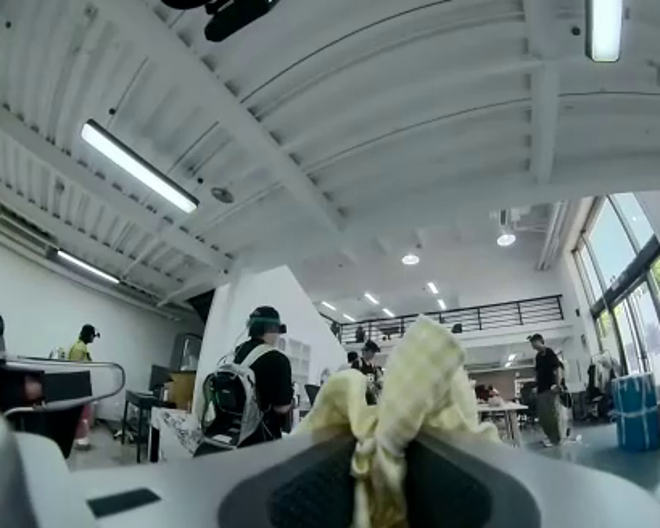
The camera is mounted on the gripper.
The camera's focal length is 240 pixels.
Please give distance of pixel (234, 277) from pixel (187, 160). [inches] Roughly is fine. The distance is about 65 inches.
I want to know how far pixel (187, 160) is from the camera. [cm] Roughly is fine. That's 215 centimetres.
